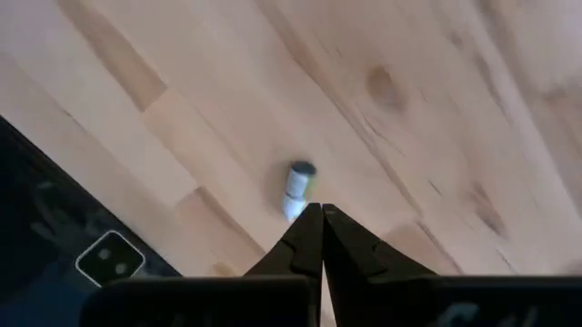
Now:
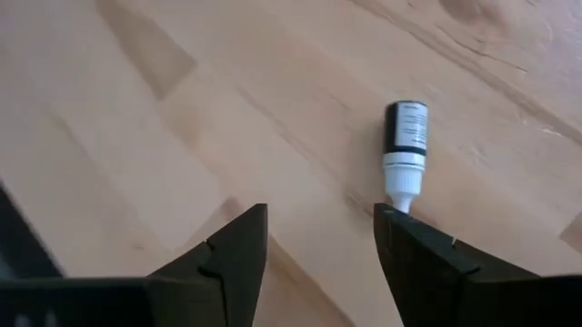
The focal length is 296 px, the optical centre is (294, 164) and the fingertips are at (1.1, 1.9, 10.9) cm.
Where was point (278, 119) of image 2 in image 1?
[231, 143]
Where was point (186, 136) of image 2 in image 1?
[165, 140]
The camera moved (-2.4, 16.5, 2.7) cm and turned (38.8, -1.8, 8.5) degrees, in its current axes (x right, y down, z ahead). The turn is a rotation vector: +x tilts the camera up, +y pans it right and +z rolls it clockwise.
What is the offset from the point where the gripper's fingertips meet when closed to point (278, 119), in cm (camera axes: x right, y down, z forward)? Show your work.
In image 1: (231, 143)
Lens distortion: small
Without the rotation = (231, 143) rotated by (-38.8, 1.8, -8.5) degrees = (243, 380)
Shift in y = 380 - 119 = 261 px
Pixels from centre = 380 - 164 = 216 px
Depth = (focal length × move down - pixels from centre × move ahead) / shift = (296 × 16.5 - 216 × 2.7) / 261 = (4884 - 583.2) / 261 = 4300.8 / 261 = 16.5 cm
Right of the camera = (x - centre x) × depth / focal length = (278 - 294) × 16.5 / 296 = -0.9 cm
Down from the camera = (y - centre y) × depth / focal length = (119 - 164) × 16.5 / 296 = -2.5 cm
From the fingertips = (right, down, depth) - fingertips = (-0.9, -2.5, 16.5) - (1.1, 1.9, 10.9) = (-2.0, -4.4, 5.6) cm
Would closing now pinch that exact spot? no
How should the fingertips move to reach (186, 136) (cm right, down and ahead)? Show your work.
In image 1: (165, 140)
Lens distortion: small
Without the rotation = (165, 140) rotated by (-38.8, 1.8, -8.5) degrees = (163, 389)
Shift in y = 389 - 136 = 253 px
Pixels from centre = 389 - 164 = 225 px
Depth = (focal length × move down - pixels from centre × move ahead) / shift = (296 × 16.5 - 225 × 2.7) / 253 = (4884 - 607.5) / 253 = 4276.5 / 253 = 16.9 cm
Right of the camera = (x - centre x) × depth / focal length = (186 - 294) × 16.9 / 296 = -6.2 cm
Down from the camera = (y - centre y) × depth / focal length = (136 - 164) × 16.9 / 296 = -1.6 cm
From the fingertips = (right, down, depth) - fingertips = (-6.2, -1.6, 16.9) - (1.1, 1.9, 10.9) = (-7.3, -3.5, 6.0) cm
Would closing now pinch that exact spot? no
